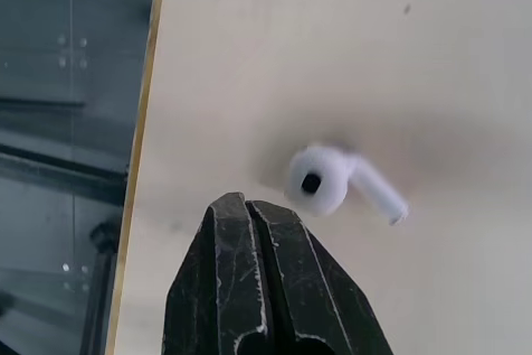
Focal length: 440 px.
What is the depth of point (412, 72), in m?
0.104
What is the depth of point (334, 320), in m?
0.062
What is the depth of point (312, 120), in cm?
10.9
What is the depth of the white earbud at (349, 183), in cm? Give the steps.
True size ≈ 2.5 cm
Opposite edges: (289, 177), (393, 188)
Size in pixels = √((393 - 289)² + (188 - 177)²) = 105 px
Distance = focal length · true size / size in pixels = 440 · 2.5 / 105 = 10.5 cm
